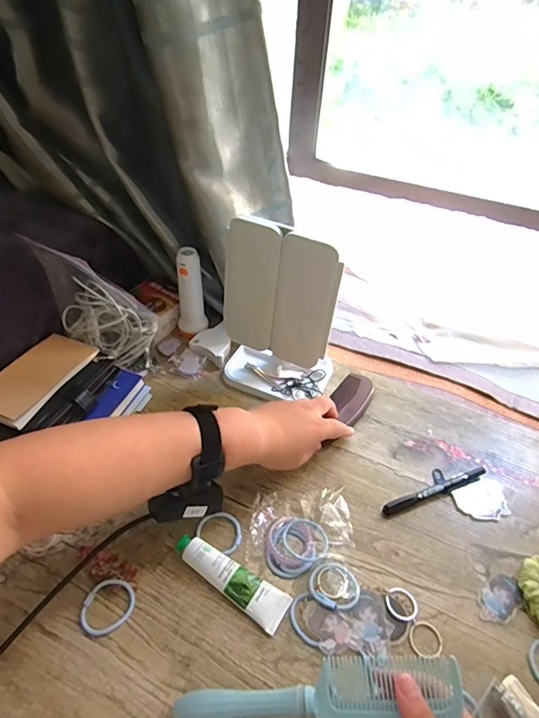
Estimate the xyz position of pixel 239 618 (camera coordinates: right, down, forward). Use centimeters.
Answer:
(-2.9, 24.3, 42.2)

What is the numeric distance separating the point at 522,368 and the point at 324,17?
90.1cm

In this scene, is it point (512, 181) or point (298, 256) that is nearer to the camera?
point (298, 256)

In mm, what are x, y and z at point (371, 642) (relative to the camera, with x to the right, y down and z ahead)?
(92, 257, 408)

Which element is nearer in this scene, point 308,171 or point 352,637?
point 352,637

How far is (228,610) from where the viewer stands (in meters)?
0.428

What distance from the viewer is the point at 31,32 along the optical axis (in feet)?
1.730

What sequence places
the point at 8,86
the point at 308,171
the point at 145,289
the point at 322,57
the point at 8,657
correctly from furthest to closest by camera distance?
1. the point at 308,171
2. the point at 322,57
3. the point at 145,289
4. the point at 8,86
5. the point at 8,657

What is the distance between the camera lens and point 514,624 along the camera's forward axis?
0.430m

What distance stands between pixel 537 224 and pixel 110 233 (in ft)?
3.298

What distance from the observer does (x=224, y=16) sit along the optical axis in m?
0.441

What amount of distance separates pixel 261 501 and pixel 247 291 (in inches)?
9.64

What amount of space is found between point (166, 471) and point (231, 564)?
5.02 inches

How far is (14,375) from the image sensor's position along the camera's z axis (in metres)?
0.528

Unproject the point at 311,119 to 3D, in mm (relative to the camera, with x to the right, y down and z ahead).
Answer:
(109, -625, 1178)

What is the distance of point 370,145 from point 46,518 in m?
1.203

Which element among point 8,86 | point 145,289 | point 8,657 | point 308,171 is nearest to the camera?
point 8,657

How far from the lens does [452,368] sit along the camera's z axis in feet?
2.959

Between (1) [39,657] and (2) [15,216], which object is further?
(2) [15,216]

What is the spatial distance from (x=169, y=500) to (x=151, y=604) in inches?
3.86

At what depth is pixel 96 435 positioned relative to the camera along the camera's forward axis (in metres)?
0.352

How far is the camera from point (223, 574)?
1.419ft

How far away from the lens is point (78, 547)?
466mm
